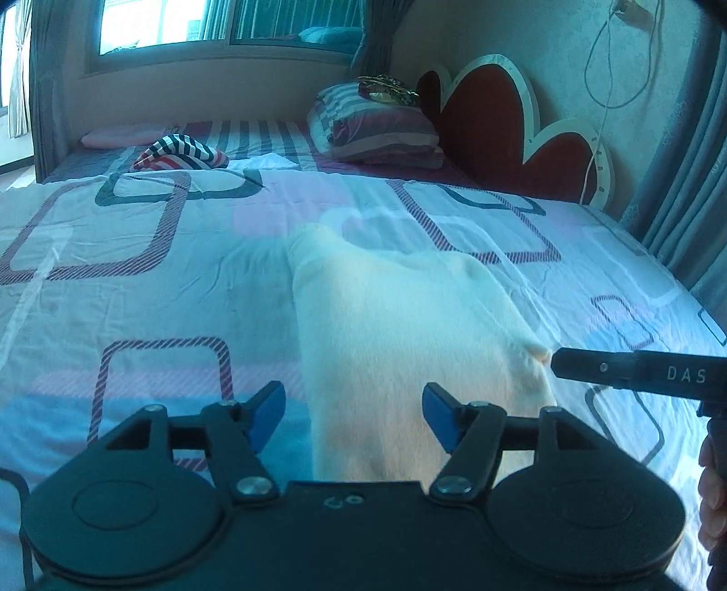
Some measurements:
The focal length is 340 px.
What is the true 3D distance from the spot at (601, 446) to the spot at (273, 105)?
205.0 centimetres.
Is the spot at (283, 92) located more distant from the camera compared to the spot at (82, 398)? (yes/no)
Yes.
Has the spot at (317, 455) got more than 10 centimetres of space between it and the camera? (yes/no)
Yes.
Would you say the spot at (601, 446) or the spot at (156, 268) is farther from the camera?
The spot at (156, 268).
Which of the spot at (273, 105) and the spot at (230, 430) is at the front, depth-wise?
The spot at (230, 430).
